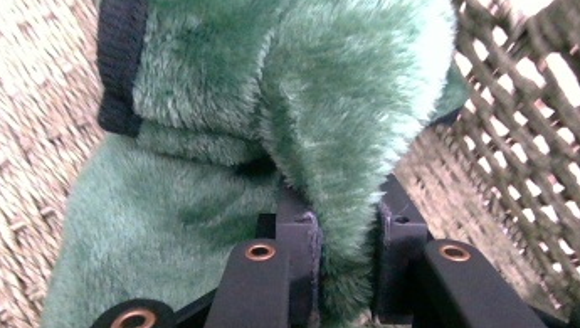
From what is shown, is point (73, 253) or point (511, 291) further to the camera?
point (73, 253)

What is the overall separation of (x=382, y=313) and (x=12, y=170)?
0.474 feet

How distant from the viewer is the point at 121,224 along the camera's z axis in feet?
0.324

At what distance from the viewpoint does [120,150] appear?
0.109m

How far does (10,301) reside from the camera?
0.132 metres

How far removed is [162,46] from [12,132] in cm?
9.8

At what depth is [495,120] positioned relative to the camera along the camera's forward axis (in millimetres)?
140

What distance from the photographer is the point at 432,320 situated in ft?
0.217

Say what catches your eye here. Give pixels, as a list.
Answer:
- black knitted band [118,46]

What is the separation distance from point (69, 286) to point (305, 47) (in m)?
0.080

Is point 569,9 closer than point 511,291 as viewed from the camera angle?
No

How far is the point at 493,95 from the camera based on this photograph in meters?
0.134

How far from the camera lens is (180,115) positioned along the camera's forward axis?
0.092 metres

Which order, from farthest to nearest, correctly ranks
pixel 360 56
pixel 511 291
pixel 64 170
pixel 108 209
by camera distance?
pixel 64 170 > pixel 108 209 > pixel 360 56 > pixel 511 291

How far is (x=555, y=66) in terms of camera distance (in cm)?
10.7

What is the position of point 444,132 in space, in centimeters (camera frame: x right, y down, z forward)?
(7.3, -1.5, 16.9)

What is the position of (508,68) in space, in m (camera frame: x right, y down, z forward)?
(0.075, -0.033, 0.122)

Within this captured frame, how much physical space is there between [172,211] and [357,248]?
5.4 cm
